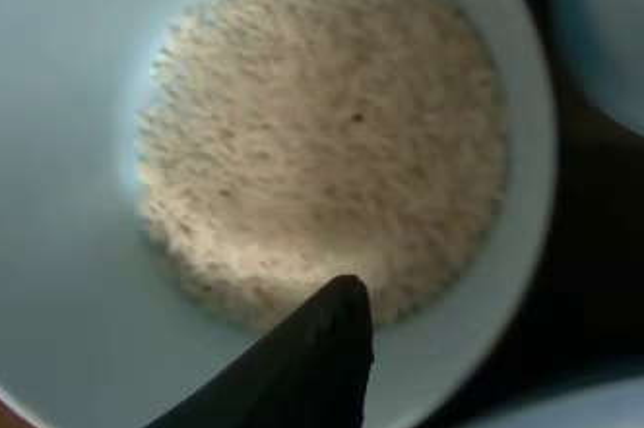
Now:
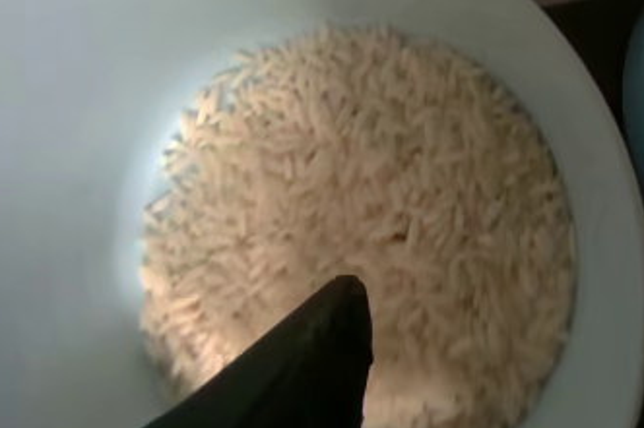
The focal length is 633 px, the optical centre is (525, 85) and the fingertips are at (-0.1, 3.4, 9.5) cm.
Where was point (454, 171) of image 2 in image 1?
[404, 63]
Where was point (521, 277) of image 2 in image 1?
[463, 147]
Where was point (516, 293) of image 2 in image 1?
[459, 160]
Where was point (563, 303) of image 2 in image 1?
[498, 168]
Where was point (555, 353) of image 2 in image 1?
[493, 210]
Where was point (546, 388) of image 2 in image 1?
[487, 239]
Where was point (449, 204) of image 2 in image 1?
[400, 90]
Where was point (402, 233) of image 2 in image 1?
[361, 114]
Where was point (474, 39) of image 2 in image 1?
out of view
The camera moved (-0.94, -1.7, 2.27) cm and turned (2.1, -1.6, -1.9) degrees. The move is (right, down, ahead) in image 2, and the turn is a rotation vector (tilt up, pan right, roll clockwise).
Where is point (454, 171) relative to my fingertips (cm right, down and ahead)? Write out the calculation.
In image 1: (404, 63)
Lens distortion: small
Corrected for the turn = (404, 63) rotated by (-2.1, 1.6, 1.9) degrees = (423, 83)
Shift in y = 83 - 171 = -88 px
Pixels from centre = 83 - 85 = -2 px
Depth = (focal length * move down - pixels from centre * move ahead) / shift = (633 * (-1.7) - (-2) * 2.27) / (-88) = (-1076.1 - (-4.54)) / (-88) = -1071.56 / (-88) = 12.2 cm
Right of the camera = (x - centre x) * depth / focal length = (454 - 525) * 12.2 / 633 = -1.4 cm
Down from the camera = (y - centre y) * depth / focal length = (171 - 85) * 12.2 / 633 = 1.7 cm
Offset = (right, down, depth) - fingertips = (-1.4, 1.7, 12.2) - (-0.1, 3.4, 9.5) = (-1.3, -1.7, 2.7) cm
If I closed now, would that point be between the fingertips? no
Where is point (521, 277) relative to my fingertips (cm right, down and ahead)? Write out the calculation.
In image 1: (463, 147)
Lens distortion: small
Corrected for the turn = (463, 147) rotated by (-2.1, 1.6, 1.9) degrees = (478, 169)
Shift in y = 169 - 277 = -108 px
Pixels from centre = 169 - 85 = 84 px
Depth = (focal length * move down - pixels from centre * move ahead) / shift = (633 * (-1.7) - 84 * 2.27) / (-108) = (-1076.1 - 190.68) / (-108) = -1266.78 / (-108) = 11.7 cm
Right of the camera = (x - centre x) * depth / focal length = (521 - 525) * 11.7 / 633 = -0.1 cm
Down from the camera = (y - centre y) * depth / focal length = (277 - 85) * 11.7 / 633 = 3.5 cm
Offset = (right, down, depth) - fingertips = (-0.1, 3.5, 11.7) - (-0.1, 3.4, 9.5) = (0.0, 0.1, 2.2) cm
If I closed now, would that point be between the fingertips? no
